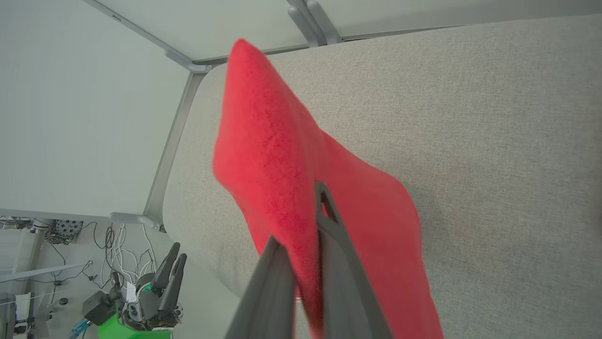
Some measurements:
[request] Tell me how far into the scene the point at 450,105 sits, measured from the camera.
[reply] around 0.251m
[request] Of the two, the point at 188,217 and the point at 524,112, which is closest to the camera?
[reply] the point at 524,112
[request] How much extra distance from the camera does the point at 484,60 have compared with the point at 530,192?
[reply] around 0.043m
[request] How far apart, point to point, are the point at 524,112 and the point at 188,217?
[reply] around 0.521m
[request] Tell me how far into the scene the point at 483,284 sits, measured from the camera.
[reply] around 0.210m
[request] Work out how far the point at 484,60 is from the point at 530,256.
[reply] around 0.202m
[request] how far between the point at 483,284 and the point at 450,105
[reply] around 0.181m
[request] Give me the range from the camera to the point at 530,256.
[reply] around 0.197m
